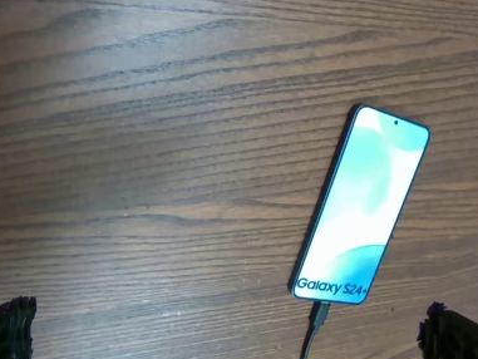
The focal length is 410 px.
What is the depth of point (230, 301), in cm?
31.2
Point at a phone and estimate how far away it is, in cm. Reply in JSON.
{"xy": [383, 139], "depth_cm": 30.7}
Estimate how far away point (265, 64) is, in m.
0.268
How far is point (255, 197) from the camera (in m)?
0.293
